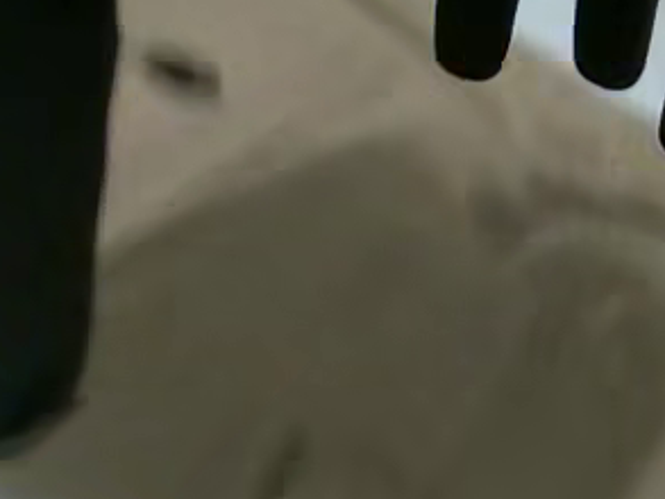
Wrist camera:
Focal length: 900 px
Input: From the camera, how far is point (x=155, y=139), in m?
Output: 0.226 metres
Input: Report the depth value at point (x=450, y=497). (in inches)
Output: 7.0 inches
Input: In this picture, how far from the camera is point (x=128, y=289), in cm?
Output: 18.8 centimetres
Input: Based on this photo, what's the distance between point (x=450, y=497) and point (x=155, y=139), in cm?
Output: 11.1 centimetres
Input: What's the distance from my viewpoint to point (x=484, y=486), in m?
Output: 0.183 metres
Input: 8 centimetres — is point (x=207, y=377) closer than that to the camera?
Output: No
